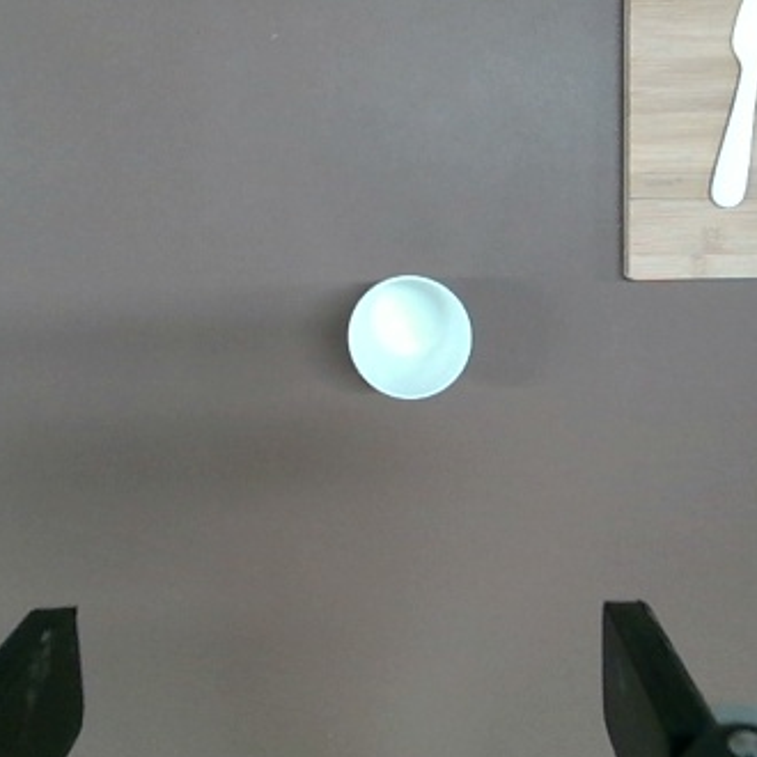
the cup horizontal side vs hand	right
the cup ahead of fingertips along the gripper's pointing direction	41.8 cm
